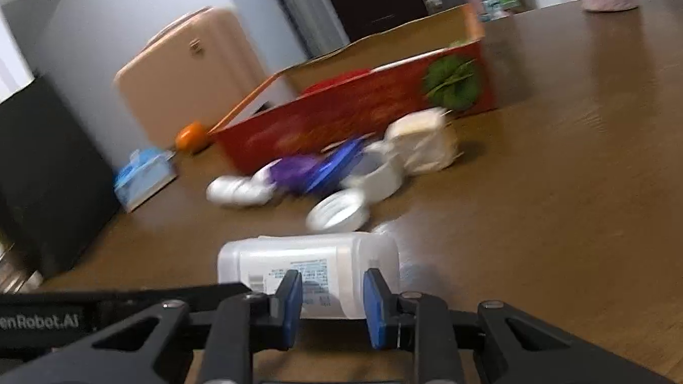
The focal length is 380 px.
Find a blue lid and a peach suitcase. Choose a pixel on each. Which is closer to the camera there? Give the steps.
Blue lid: pixel (340, 161), depth ≈ 30.0 cm
Peach suitcase: pixel (194, 70), depth ≈ 68.6 cm
Depths: 30.0 < 68.6
Closer: blue lid
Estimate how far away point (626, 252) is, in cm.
15.1
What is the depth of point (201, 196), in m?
0.490
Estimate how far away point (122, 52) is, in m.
3.090
